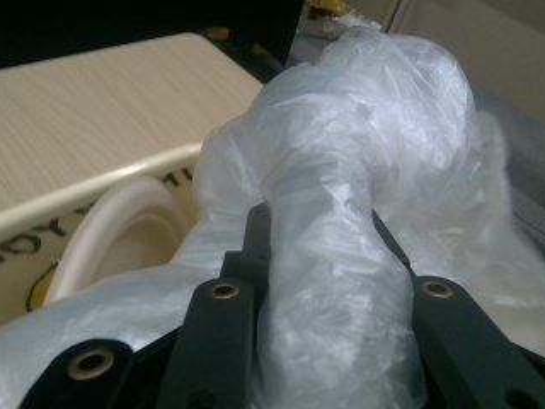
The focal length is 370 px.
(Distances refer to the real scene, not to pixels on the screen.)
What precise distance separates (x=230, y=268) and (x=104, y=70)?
0.472 meters

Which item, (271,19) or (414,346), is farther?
(271,19)

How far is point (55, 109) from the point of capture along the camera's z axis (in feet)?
1.330

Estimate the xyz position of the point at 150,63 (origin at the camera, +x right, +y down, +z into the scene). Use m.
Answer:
(-0.163, -0.188, 0.494)

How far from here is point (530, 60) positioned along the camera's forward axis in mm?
1208

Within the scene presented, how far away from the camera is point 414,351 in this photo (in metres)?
0.067

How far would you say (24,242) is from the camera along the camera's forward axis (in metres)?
0.165

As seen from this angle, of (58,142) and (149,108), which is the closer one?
(58,142)

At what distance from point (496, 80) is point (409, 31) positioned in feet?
1.253

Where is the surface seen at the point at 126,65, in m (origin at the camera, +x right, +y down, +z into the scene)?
(-0.190, -0.181, 0.482)

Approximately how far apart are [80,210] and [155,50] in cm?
41.4

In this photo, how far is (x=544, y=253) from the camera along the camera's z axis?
1.332 m

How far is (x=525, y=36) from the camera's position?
3.900 feet

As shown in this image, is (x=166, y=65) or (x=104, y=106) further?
(x=166, y=65)

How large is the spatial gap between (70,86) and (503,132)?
1.953 metres

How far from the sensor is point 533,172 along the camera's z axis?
1635 mm

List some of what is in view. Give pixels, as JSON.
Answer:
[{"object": "bunched clear plastic bag", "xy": [356, 171]}]

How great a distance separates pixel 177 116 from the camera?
0.437 meters
